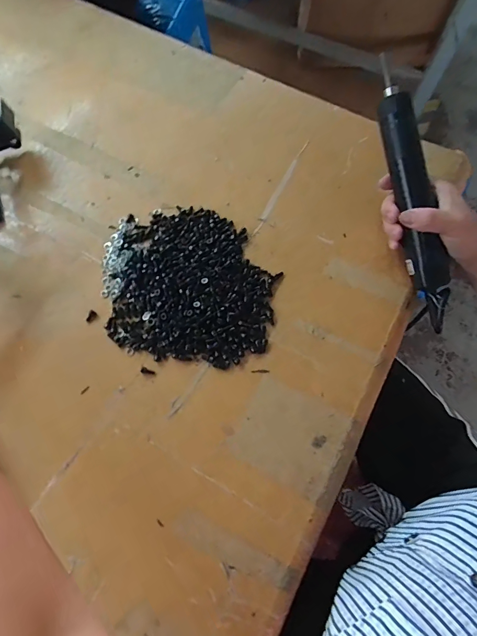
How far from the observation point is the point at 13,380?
381 mm

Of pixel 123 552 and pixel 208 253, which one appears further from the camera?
pixel 208 253

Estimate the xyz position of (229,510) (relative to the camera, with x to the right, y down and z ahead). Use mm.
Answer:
(-8, 175, 350)

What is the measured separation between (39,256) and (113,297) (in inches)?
4.07

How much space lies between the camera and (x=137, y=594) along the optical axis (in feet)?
1.07

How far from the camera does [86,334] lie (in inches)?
15.78

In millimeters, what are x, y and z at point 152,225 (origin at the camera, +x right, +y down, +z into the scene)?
(-98, -106, 439)

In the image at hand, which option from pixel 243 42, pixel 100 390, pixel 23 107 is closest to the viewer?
pixel 100 390

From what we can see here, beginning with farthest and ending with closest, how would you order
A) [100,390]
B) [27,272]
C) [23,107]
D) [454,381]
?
[454,381] → [23,107] → [27,272] → [100,390]

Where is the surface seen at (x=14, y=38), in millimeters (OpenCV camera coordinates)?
(-310, -387, 532)

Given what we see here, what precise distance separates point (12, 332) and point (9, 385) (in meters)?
0.06

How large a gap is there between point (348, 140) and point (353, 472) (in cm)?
46.6

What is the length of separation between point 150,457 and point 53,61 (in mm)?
531

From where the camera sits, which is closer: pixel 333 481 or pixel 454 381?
pixel 333 481

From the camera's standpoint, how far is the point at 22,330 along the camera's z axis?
400 millimetres

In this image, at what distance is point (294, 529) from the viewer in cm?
34.5

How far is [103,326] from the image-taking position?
15.80 inches

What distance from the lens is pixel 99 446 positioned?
36.9 centimetres

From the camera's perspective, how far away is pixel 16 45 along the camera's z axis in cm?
53.0

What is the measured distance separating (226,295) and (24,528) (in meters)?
0.26

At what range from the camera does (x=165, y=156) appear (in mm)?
470

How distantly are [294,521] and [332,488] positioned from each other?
0.05 metres

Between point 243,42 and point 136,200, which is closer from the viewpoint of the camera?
point 136,200
